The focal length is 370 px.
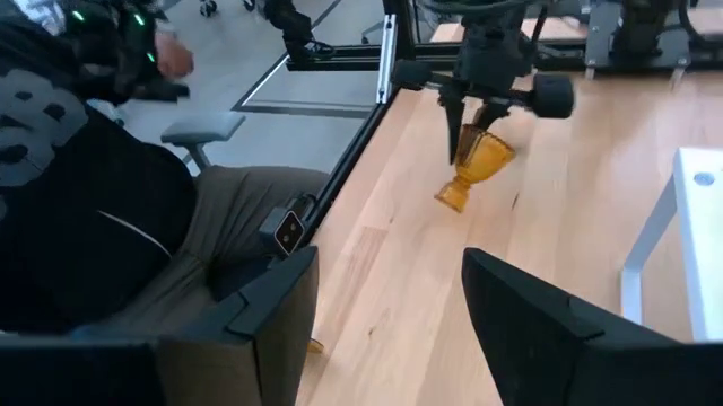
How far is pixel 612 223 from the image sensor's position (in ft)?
1.27

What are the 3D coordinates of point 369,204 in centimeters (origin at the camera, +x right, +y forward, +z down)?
(1.3, 49.3, 0.5)

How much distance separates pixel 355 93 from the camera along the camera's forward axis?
7.345 ft

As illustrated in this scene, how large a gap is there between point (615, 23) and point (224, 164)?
1.92 metres

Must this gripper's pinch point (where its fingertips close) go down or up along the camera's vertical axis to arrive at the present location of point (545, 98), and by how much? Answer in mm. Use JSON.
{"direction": "up", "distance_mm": 122}

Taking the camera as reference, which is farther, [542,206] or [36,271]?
[36,271]

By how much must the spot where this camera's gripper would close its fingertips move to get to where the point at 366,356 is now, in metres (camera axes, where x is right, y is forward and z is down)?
(-0.004, 0.247, 0.134)

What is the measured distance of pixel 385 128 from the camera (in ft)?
1.97

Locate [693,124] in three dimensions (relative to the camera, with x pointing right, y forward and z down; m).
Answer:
(0.414, 0.451, -0.095)

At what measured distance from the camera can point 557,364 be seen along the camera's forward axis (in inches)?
2.51

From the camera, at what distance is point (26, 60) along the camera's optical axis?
586 mm

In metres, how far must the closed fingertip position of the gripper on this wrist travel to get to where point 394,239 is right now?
0.34

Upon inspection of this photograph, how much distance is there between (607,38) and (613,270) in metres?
0.41

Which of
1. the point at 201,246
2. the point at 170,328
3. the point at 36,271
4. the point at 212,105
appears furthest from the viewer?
the point at 212,105

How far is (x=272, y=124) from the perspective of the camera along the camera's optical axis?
224.5cm

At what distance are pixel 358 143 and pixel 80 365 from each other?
563 millimetres

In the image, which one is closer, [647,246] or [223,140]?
[647,246]

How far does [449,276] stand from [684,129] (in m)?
0.36

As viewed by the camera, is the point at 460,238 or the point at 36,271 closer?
the point at 460,238

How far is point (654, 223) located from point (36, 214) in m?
0.80

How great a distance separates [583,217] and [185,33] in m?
4.41

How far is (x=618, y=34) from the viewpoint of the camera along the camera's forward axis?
534 millimetres

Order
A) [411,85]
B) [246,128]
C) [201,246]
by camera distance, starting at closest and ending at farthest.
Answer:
[411,85]
[201,246]
[246,128]

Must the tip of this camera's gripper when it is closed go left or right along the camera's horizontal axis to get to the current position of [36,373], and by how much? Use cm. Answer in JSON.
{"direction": "left", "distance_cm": 4.0}

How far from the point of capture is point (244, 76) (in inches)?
111.99

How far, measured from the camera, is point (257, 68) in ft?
9.46

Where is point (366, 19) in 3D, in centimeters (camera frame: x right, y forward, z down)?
(5.1, 283.9, -141.2)
